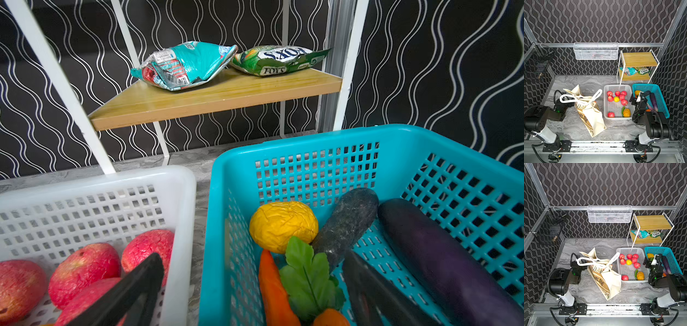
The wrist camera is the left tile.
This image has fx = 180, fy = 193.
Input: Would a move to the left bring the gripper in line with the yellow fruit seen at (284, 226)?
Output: no
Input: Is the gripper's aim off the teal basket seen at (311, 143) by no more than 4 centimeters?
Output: no
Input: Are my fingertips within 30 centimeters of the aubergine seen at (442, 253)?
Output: yes
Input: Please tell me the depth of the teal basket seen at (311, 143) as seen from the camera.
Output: 22 centimeters
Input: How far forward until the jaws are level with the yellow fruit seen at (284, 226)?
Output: 8 centimeters
